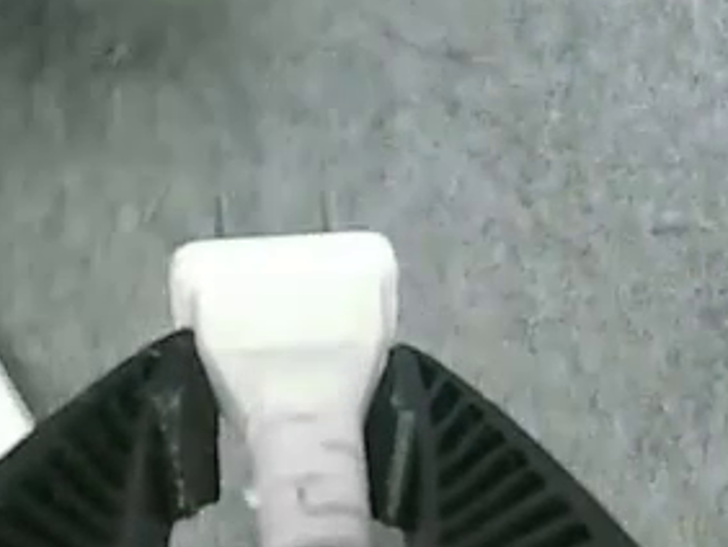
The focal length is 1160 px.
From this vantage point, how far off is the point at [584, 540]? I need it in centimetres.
10 cm.
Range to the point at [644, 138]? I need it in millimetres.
307 mm.
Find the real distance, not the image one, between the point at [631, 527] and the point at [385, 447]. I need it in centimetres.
19 cm.
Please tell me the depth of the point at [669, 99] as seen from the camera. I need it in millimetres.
312 mm.
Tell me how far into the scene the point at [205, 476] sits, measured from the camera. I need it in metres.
0.12 m.
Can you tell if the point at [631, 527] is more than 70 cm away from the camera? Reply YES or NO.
NO.
